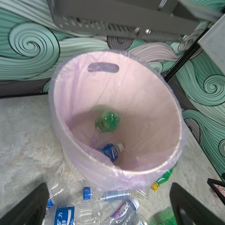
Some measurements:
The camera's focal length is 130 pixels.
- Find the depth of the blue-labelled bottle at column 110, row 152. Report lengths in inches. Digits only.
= 17.0
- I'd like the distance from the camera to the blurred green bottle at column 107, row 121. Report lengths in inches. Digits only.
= 18.0
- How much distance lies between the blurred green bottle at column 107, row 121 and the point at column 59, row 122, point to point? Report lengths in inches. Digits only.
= 11.2
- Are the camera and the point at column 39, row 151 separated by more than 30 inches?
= nope
